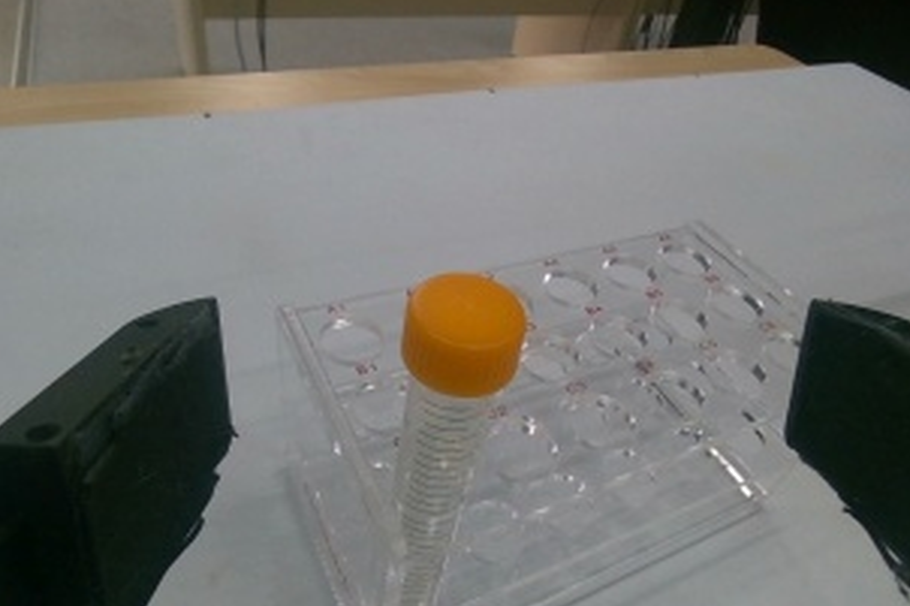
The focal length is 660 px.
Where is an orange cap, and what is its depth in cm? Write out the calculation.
Location: (465, 312)
Endpoints: (447, 394), (476, 277)
Size in the image = sqrt((476 - 447)**2 + (394 - 277)**2) = 121 px
Physical size ~ 2.2 cm
Depth = focal length * physical size / size in the image = 660 * 2.2 / 121 = 12.0 cm
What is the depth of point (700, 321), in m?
0.200
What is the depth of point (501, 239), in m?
0.340
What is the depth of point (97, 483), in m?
0.064
